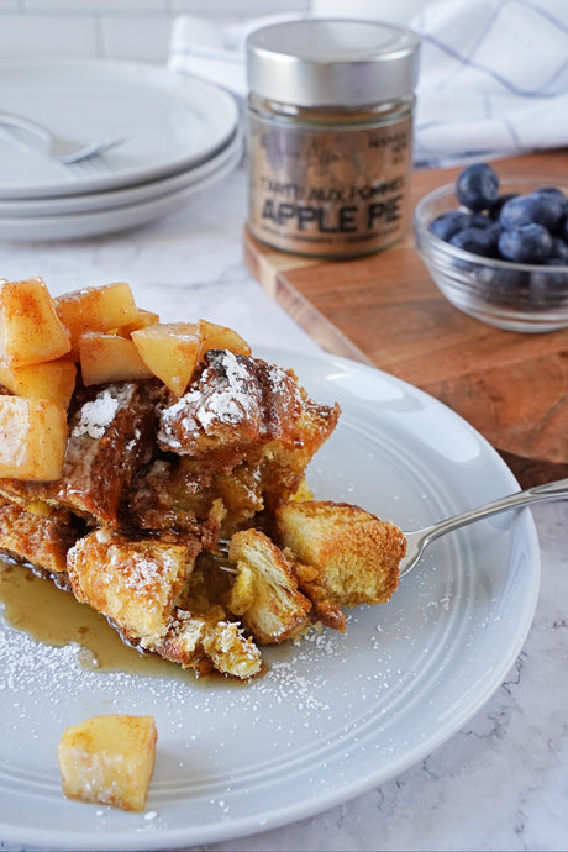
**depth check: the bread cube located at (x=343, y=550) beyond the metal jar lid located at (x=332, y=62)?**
No.

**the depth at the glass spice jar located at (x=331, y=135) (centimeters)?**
Roughly 47.0 centimeters.

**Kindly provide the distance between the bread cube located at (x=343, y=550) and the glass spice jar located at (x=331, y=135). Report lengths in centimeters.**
Roughly 17.6 centimeters.

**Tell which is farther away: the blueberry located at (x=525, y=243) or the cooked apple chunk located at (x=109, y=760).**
The blueberry.

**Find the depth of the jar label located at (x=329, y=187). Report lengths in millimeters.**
Roughly 482 millimeters.

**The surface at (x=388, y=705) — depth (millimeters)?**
Roughly 325 millimeters.

